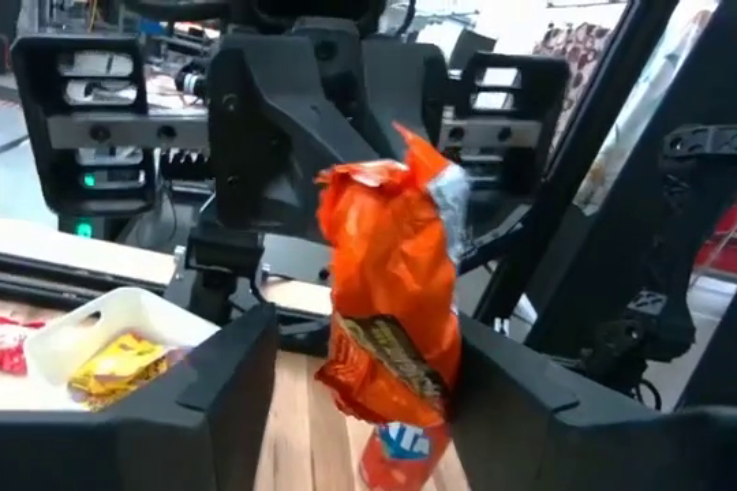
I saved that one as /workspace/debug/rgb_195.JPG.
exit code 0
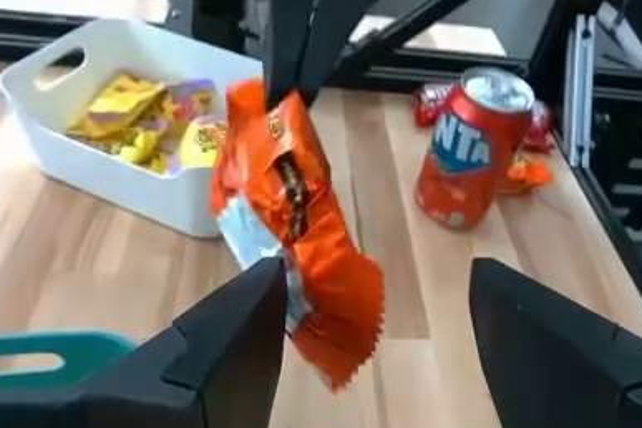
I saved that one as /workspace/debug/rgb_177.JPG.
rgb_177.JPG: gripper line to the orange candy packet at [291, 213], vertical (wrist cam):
Up: 14 mm.
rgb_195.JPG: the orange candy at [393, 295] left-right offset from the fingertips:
Right: 2 mm.
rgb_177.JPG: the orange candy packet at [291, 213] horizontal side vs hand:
Left.
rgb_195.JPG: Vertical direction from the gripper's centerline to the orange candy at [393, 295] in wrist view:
Up.
